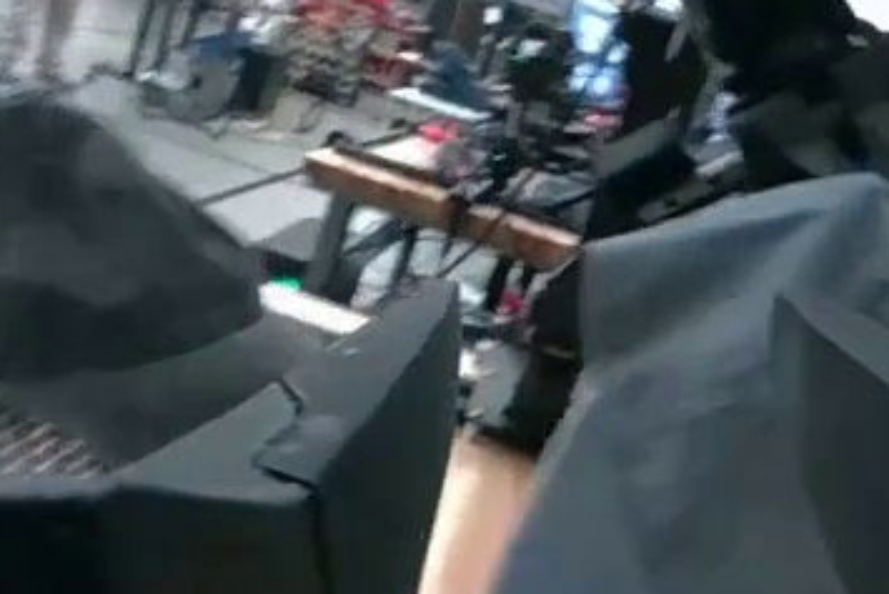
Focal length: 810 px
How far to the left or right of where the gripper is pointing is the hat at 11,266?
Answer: Probably 9.5 inches to the left.
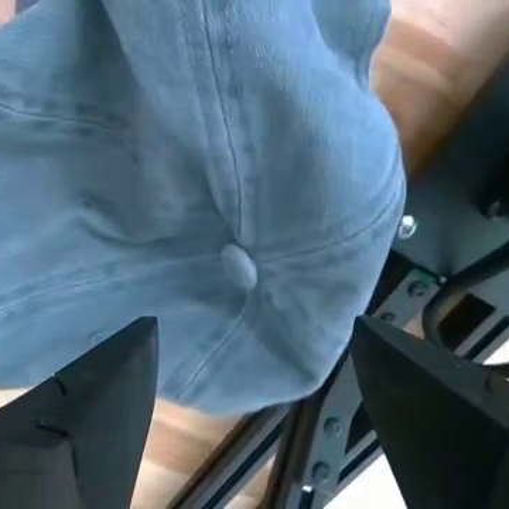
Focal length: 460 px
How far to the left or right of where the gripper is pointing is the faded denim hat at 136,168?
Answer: Probably 1.5 inches to the left.
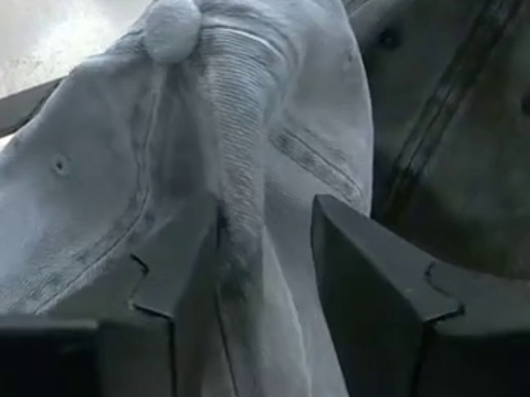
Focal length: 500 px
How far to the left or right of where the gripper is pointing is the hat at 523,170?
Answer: Probably 4.3 inches to the right.
